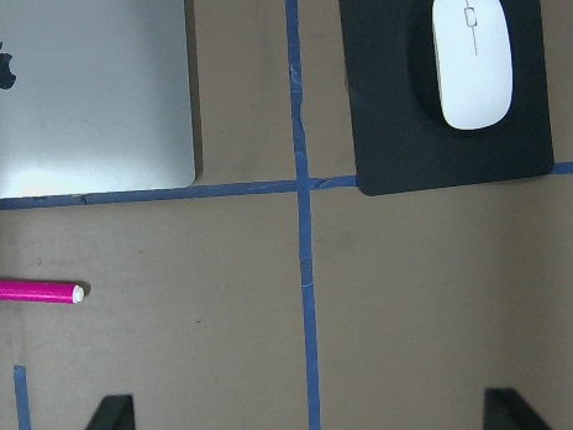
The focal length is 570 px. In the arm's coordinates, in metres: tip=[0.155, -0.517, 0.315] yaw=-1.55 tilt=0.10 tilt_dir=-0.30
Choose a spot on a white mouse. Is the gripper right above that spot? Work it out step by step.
White mouse: at (471, 25)
Going straight down, the gripper lands at: (270, 264)
Offset right in the picture ~ 0.157 m
Offset up in the picture ~ 0.184 m
Picture right, in the arm's axes = (cos(yaw), sin(yaw)) = (cos(-1.55), sin(-1.55)) = (0.021, -1.000)
Picture up, in the arm's axes = (-sin(yaw), cos(yaw)) = (1.000, 0.021)
Move = offset right * picture right + offset up * picture up = 0.157 * (0.021, -1.000) + 0.184 * (1.000, 0.021) = (0.187, -0.153) m
New position = tip + move = (0.155, -0.517) + (0.187, -0.153) = (0.342, -0.670) m
Distance to move = sqrt(0.187**2 + (-0.153)**2) = 0.242 m
Lined up (within 0.02 m)? 0.242 >= 0.02, so no
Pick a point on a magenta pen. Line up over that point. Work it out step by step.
Magenta pen: at (69, 293)
Going straight down, the gripper lands at: (270, 264)
Offset right in the picture ~ -0.162 m
Offset up in the picture ~ -0.017 m
Picture right, in the arm's axes = (cos(yaw), sin(yaw)) = (cos(-1.55), sin(-1.55)) = (0.021, -1.000)
Picture up, in the arm's axes = (-sin(yaw), cos(yaw)) = (1.000, 0.021)
Move = offset right * picture right + offset up * picture up = -0.162 * (0.021, -1.000) + (-0.017) * (1.000, 0.021) = (-0.020, 0.162) m
New position = tip + move = (0.155, -0.517) + (-0.020, 0.162) = (0.135, -0.355) m
Distance to move = sqrt((-0.020)**2 + 0.162**2) = 0.163 m
Lined up before the move (within 0.02 m)? 0.163 >= 0.02, so no
